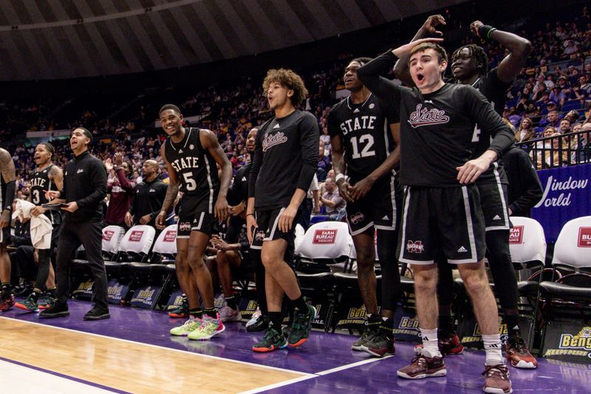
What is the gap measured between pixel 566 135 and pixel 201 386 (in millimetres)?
5891

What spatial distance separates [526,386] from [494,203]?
42.5 inches

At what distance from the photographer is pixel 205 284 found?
14.9 feet

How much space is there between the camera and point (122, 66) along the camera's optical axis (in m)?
24.3

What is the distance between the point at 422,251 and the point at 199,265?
221 cm

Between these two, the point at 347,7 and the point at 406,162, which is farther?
the point at 347,7

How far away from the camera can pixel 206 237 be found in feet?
15.1

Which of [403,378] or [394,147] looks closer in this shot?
[403,378]

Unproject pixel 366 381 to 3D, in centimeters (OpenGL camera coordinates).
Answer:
(41, -106, -302)

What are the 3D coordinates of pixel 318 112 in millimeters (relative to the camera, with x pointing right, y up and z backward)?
(774, 2894, -18062)

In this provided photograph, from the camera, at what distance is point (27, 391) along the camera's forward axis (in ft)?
9.07

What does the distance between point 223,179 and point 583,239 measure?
2931 millimetres

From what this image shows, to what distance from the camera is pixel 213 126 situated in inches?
843

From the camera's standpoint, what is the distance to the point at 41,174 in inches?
262

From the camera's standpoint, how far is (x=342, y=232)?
5.23 metres

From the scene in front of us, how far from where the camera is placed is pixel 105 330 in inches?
193

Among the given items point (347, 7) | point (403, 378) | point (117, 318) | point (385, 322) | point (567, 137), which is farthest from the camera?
point (347, 7)

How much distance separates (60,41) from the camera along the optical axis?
2334cm

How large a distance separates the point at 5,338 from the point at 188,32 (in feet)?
63.2

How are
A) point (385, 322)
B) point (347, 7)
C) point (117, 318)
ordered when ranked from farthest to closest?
point (347, 7) → point (117, 318) → point (385, 322)

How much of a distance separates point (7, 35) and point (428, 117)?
983 inches

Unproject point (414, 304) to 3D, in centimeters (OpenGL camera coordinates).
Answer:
(102, -92, -451)

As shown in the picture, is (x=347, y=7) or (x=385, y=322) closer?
(x=385, y=322)
